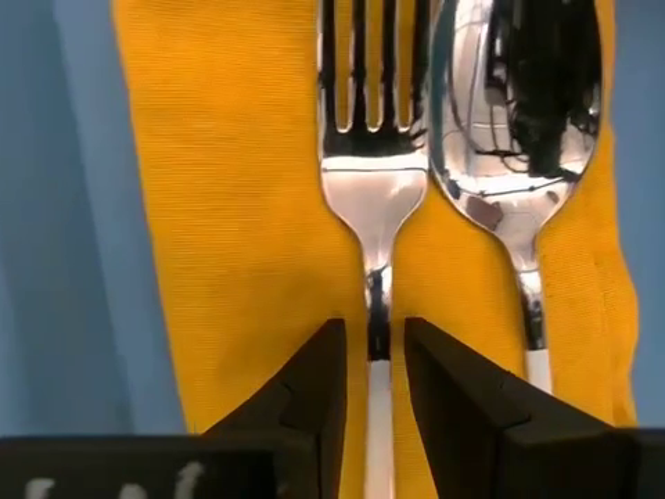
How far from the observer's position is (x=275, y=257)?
103 millimetres

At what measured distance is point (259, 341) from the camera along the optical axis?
10.4cm

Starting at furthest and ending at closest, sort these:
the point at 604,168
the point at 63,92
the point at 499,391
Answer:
the point at 604,168 > the point at 63,92 > the point at 499,391

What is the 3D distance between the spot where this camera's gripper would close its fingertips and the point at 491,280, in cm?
3.2

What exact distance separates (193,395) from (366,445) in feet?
0.140

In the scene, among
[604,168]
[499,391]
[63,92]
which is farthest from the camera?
[604,168]

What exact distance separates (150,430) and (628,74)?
0.148 m

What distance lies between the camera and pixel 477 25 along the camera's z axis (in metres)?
0.101

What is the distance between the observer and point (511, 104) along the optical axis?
0.104 meters

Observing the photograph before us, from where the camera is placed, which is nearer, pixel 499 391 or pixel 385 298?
pixel 499 391

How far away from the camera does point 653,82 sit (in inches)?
4.64

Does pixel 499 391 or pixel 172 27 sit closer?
pixel 499 391

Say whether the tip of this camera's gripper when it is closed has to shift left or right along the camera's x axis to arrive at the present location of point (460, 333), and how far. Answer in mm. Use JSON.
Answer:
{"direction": "right", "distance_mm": 22}

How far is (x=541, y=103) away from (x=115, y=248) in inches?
4.04

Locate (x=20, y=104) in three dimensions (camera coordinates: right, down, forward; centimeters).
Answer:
(-6.6, -3.0, 9.3)

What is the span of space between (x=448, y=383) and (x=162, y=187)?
0.235 ft

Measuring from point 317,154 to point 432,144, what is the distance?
1.05 inches

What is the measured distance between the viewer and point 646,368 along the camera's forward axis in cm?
12.1

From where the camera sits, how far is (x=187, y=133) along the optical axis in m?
0.099

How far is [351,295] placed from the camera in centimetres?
10.6

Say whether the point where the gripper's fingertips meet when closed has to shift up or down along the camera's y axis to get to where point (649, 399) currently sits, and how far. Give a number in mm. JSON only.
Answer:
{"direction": "down", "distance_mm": 21}

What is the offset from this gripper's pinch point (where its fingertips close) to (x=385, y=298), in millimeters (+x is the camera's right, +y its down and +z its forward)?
(3, -9, -4)

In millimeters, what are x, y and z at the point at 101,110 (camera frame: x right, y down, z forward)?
(-50, -30, 97)

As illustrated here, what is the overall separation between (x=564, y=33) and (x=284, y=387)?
0.328 feet

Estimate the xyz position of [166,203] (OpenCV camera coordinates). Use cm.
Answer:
(-3.7, -1.0, 9.9)

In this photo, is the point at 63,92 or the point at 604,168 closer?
the point at 63,92

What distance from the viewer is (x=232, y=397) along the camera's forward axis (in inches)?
4.11
